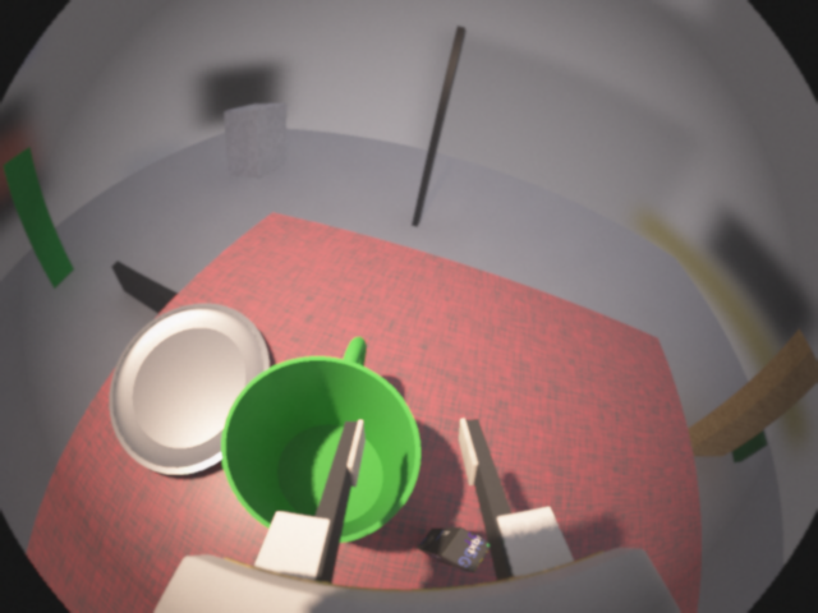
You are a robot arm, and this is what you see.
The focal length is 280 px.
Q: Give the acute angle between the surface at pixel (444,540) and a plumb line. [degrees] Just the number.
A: 1
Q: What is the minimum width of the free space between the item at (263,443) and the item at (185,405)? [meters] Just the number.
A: 0.026
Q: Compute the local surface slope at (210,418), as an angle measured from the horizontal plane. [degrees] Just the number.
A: 0
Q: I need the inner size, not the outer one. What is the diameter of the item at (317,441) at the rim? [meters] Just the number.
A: 0.093
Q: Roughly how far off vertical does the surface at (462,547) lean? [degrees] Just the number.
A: 90
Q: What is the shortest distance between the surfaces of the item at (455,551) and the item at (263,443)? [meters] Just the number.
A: 0.037
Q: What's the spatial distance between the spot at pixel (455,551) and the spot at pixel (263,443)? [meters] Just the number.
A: 0.133
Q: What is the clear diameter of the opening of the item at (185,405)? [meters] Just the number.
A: 0.171
